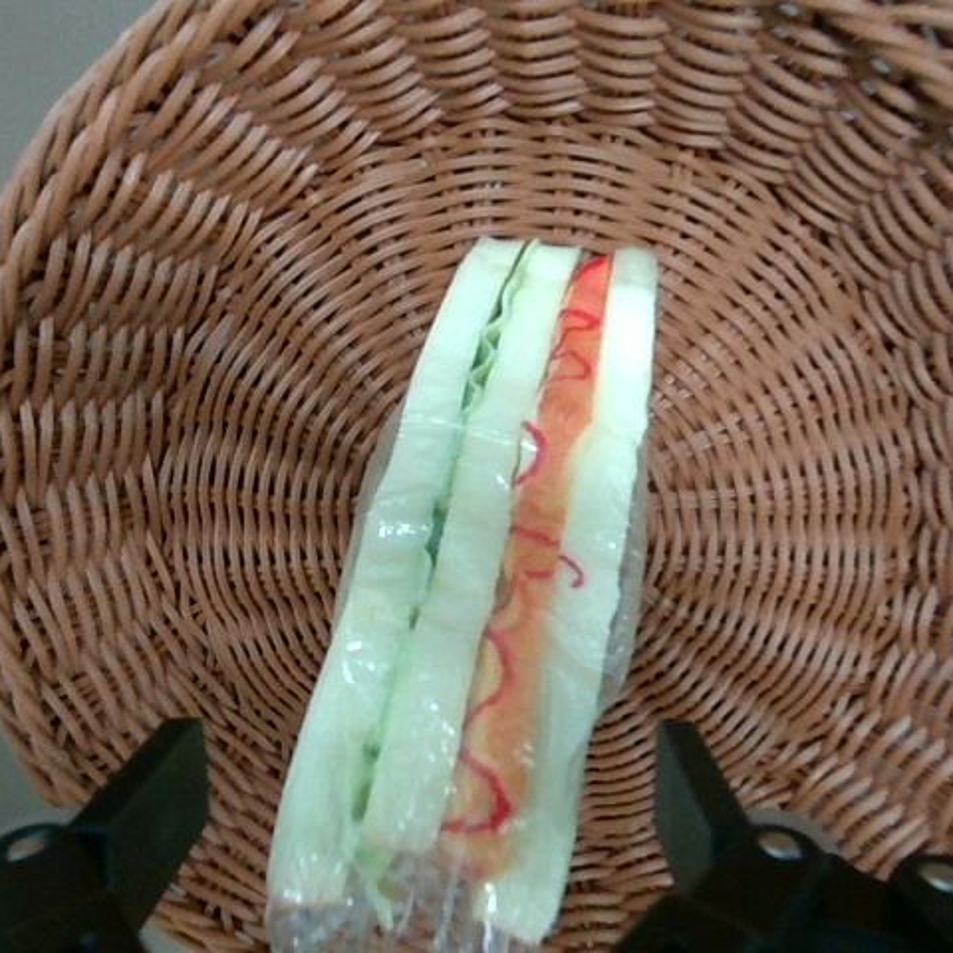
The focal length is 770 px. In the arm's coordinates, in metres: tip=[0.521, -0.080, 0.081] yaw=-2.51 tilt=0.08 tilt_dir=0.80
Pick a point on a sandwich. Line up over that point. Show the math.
Sandwich: at (489, 596)
Where the gripper would land: (436, 733)
Offset right in the image ~ 0.014 m
Offset up in the image ~ 0.037 m
Image right, in the arm's axes = (cos(yaw), sin(yaw)) = (cos(-2.51), sin(-2.51)) = (-0.807, -0.590)
Image up, in the arm's axes = (-sin(yaw), cos(yaw)) = (0.590, -0.807)
Move = offset right * image right + offset up * image up = 0.014 * (-0.807, -0.590) + 0.037 * (0.590, -0.807) = (0.011, -0.038) m
Target = tip + move = (0.521, -0.080) + (0.011, -0.038) = (0.532, -0.118) m
Distance to move = sqrt(0.011**2 + (-0.038)**2) = 0.040 m
Lined up before the move (within 0.02 m)? 0.040 >= 0.02, so no
